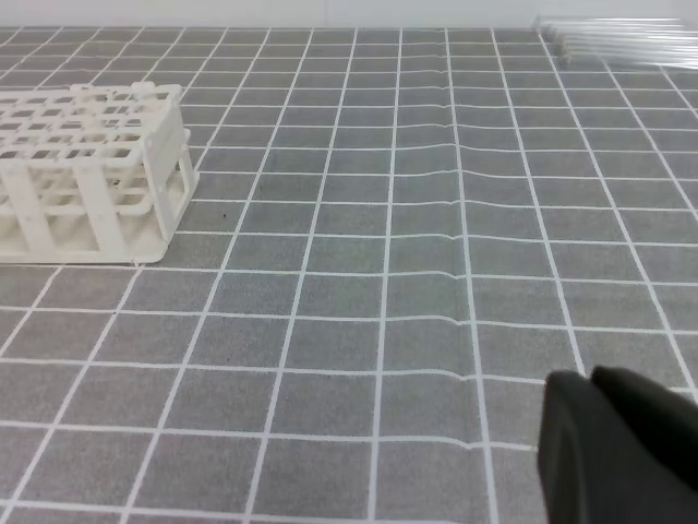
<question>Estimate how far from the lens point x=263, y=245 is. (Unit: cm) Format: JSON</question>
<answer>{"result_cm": 38.7}</answer>
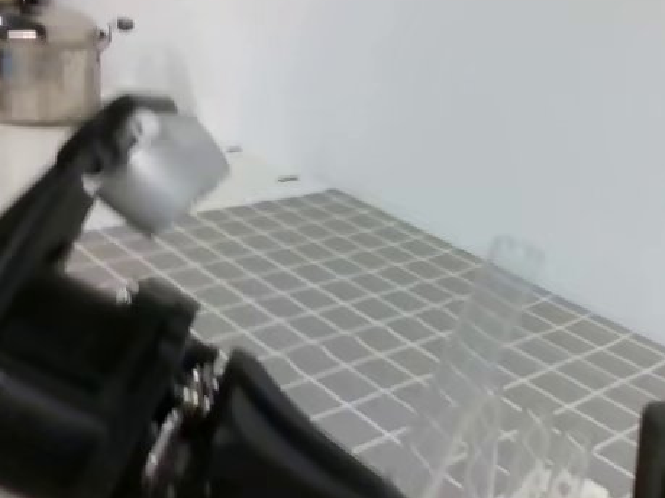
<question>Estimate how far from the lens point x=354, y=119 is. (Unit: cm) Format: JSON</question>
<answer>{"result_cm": 110.9}</answer>
